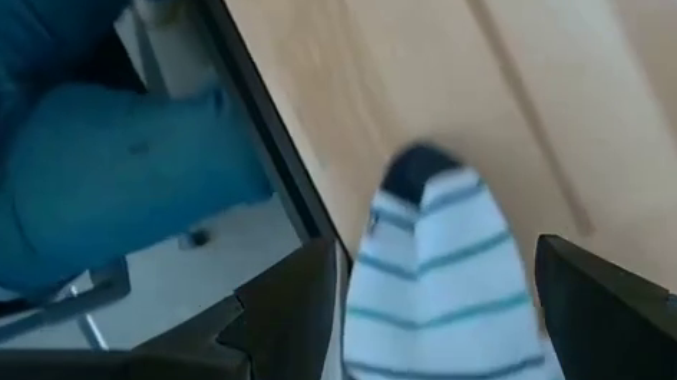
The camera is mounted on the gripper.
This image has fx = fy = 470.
### Quick one: depth of the striped sock @ (445, 293)?
16.1 centimeters.

### Along the viewing direction, how far away is the surface at (617, 339)?
6.8 centimeters.

### Compare the depth of the surface at (584, 5) and the surface at (466, 83); which is closer to the camera?
The surface at (584, 5).

### depth of the surface at (519, 266)
16.0 centimeters.

